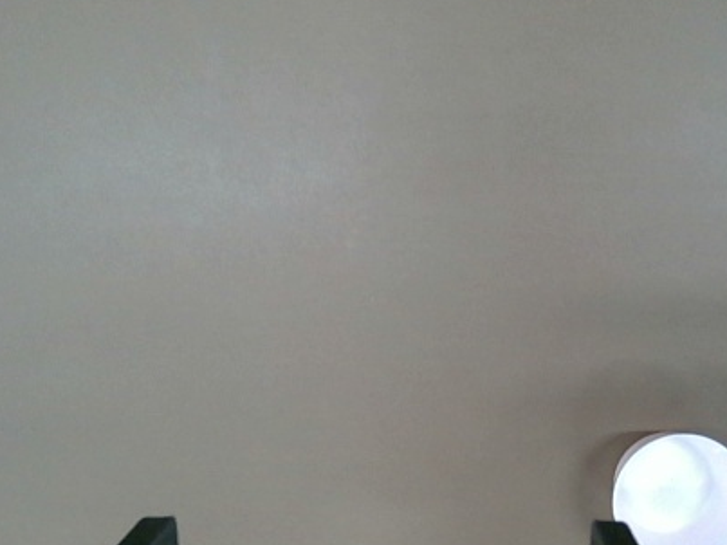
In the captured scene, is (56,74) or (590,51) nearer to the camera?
(590,51)

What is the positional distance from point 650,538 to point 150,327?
49.6cm

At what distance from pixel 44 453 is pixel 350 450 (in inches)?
11.61

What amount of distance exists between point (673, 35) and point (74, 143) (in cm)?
54.0

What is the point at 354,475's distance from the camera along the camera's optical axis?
0.651m

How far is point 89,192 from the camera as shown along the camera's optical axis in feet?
2.174

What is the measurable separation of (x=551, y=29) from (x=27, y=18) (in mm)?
464

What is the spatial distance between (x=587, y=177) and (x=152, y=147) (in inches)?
15.34

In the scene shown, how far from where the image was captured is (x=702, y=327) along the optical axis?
1.969ft

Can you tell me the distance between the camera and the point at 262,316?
65.1 cm

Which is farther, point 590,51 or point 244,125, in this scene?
point 244,125

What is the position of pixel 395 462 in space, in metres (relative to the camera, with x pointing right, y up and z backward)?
(0.031, -0.177, -0.645)

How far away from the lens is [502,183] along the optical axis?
61.4cm

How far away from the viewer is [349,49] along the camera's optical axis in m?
0.623

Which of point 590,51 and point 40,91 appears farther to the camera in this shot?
point 40,91

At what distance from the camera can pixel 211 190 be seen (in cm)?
64.8

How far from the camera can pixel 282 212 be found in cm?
64.1

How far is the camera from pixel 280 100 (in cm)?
63.4

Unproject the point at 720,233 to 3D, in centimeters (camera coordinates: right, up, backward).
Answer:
(31.6, 3.4, -59.3)

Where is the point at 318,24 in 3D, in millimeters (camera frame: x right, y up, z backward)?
(-38, 216, -625)

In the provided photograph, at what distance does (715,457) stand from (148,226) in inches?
21.61
